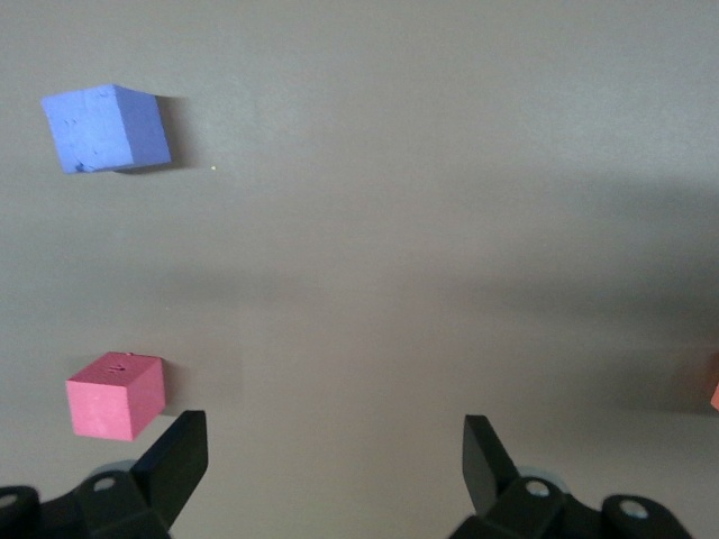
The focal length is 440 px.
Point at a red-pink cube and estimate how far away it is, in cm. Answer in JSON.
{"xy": [117, 396], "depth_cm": 40.0}
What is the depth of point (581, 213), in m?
0.372
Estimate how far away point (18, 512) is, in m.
0.096
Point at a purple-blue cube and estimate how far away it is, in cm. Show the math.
Location: (107, 127)
Endpoints: (98, 87), (113, 170)
Size in the image = √((113 − 98)² + (170 − 87)²) = 84 px
Actual size ≈ 6.1 cm
Depth = focal length × actual size / size in the image = 440 × 6.1 / 84 = 32.0 cm
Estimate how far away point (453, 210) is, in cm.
38.3
